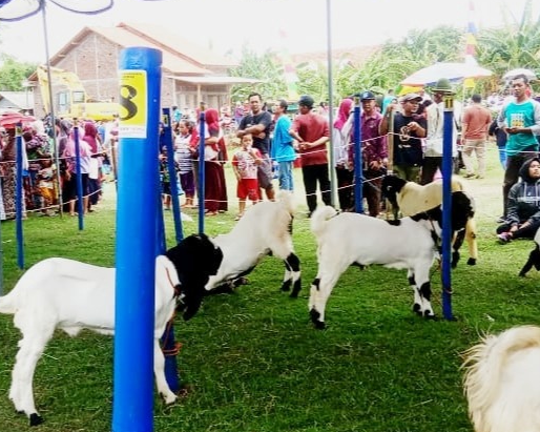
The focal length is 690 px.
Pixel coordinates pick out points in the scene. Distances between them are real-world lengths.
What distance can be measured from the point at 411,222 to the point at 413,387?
89.4 inches

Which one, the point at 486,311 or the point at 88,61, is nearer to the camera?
the point at 486,311

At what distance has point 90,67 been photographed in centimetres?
4918

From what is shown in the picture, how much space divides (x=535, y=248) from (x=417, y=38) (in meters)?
36.7

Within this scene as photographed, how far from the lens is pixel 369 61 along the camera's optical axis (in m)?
35.4

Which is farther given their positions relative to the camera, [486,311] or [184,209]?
[184,209]

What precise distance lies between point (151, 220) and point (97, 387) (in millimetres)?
3808

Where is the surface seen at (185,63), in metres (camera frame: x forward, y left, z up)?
(44.46, 5.44, 9.60)

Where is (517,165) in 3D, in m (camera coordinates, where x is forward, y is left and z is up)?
(10.21, -3.49, 0.69)

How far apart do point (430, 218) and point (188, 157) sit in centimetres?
715

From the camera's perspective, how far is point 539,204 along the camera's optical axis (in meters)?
9.49

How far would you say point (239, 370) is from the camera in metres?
5.14

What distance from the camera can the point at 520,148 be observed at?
1007 centimetres

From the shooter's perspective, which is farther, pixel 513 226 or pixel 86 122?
pixel 86 122

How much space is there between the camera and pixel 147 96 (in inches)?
55.5

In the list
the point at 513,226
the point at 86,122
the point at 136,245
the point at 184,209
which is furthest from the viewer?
the point at 86,122

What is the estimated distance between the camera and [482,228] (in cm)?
1089

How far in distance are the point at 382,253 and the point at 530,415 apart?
410cm

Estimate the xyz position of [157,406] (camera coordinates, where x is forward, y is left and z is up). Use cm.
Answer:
(454, 77, -129)

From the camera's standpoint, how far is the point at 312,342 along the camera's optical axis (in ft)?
19.0

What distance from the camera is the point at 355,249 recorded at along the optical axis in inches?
256

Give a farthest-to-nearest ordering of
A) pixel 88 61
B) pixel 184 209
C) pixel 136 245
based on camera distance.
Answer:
pixel 88 61
pixel 184 209
pixel 136 245

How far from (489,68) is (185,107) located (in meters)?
18.9
